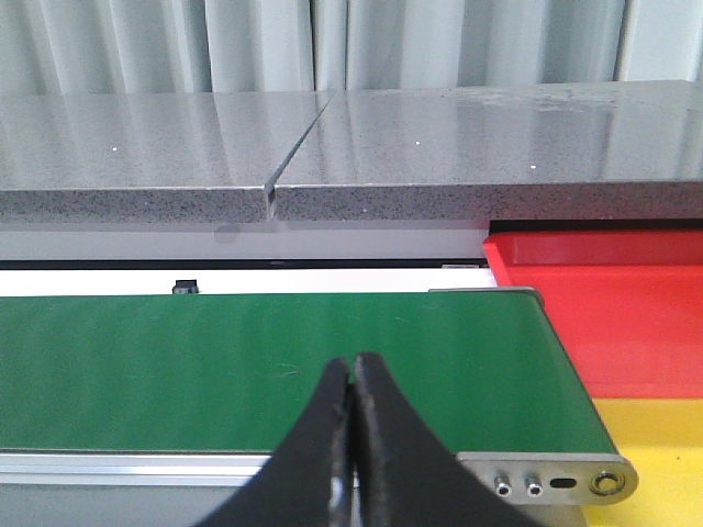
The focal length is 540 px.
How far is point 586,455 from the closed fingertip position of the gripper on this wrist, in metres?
0.177

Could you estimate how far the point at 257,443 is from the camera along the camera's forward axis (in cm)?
26.2

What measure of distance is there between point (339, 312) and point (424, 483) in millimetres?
298

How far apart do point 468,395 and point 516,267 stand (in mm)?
297

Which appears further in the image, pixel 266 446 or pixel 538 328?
pixel 538 328

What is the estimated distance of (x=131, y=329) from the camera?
35.7 cm

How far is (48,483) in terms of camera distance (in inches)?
10.52

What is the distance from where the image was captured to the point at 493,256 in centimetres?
51.8

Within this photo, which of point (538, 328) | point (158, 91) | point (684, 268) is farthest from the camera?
point (158, 91)

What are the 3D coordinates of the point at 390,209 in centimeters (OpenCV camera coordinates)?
(4.2, -4.1, 53.5)

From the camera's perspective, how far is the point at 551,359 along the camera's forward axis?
1.022 feet

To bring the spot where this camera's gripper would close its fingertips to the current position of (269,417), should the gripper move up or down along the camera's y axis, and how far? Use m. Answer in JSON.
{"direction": "down", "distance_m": 0.054}

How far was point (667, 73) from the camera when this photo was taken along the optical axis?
1040 mm

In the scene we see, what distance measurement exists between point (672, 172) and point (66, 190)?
0.596 meters

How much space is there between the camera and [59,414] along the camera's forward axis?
286mm

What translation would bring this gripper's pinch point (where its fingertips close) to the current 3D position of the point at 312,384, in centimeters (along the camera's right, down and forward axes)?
(-2.3, 4.2, 18.2)

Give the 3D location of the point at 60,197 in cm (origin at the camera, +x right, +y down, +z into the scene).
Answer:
(-29.2, -5.4, 55.4)

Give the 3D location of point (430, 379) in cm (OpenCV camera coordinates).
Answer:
(4.5, 7.1, 29.9)

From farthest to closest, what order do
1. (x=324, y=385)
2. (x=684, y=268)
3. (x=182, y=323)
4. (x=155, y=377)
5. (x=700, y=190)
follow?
(x=684, y=268)
(x=700, y=190)
(x=182, y=323)
(x=155, y=377)
(x=324, y=385)

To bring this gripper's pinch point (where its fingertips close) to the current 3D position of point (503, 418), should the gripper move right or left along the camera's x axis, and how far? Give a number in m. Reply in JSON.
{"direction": "right", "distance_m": 0.074}

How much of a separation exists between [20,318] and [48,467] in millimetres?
149

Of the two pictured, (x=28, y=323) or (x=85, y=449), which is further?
(x=28, y=323)

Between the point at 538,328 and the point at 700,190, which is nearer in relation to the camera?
the point at 538,328

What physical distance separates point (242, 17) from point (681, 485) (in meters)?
1.067

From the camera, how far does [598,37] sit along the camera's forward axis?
104.2 centimetres

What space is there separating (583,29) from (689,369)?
2.820ft

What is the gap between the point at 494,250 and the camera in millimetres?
525
